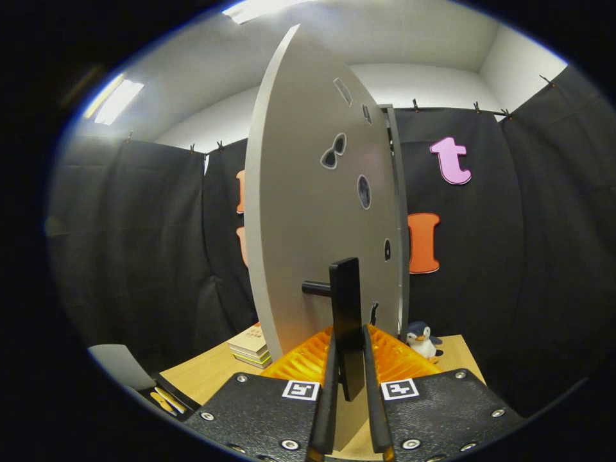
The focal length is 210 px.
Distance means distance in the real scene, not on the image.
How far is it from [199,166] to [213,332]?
4.046 ft

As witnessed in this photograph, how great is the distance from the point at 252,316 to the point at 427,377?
4.116ft

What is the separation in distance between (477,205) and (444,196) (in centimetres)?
16.0

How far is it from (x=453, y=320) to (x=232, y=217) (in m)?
1.309

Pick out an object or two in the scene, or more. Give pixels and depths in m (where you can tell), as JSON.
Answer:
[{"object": "shoe cabinet door", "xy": [311, 212]}, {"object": "counter", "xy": [215, 372], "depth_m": 0.562}]

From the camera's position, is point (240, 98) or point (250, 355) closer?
point (250, 355)

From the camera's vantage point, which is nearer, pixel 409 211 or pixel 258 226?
pixel 258 226

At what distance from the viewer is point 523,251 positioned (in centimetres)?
55.6

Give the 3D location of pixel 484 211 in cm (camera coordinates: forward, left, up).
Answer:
(66.2, -74.3, 10.9)

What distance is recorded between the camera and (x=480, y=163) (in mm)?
659

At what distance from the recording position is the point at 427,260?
787 mm

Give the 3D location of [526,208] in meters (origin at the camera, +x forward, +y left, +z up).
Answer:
(0.540, -0.944, 0.137)

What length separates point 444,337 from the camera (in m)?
0.647

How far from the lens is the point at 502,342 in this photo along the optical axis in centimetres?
55.8

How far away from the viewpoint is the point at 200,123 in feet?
5.519

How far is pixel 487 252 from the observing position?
65.4 centimetres

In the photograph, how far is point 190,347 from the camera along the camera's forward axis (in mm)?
899

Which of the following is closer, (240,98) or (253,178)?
(253,178)
